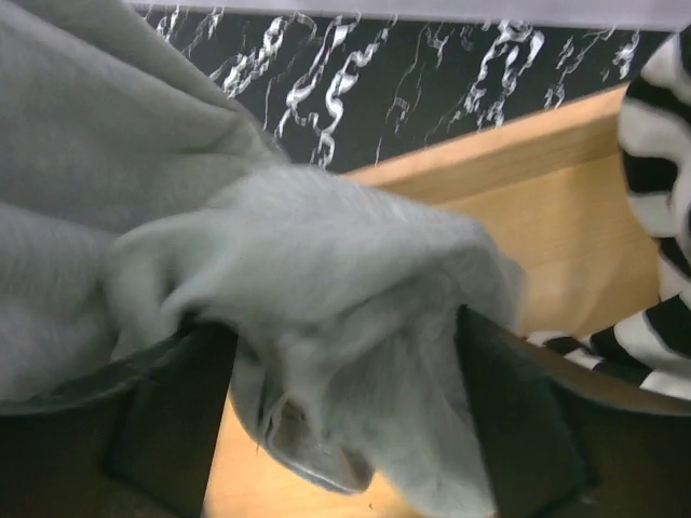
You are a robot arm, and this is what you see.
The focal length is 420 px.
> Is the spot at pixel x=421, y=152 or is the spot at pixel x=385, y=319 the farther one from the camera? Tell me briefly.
The spot at pixel x=421, y=152, by depth.
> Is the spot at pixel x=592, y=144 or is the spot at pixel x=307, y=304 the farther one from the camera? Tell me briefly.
The spot at pixel x=592, y=144, by depth.
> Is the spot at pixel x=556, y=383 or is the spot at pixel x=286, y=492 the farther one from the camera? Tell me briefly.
The spot at pixel x=286, y=492, by depth.
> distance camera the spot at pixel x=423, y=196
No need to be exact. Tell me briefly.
Estimated at 29 centimeters.
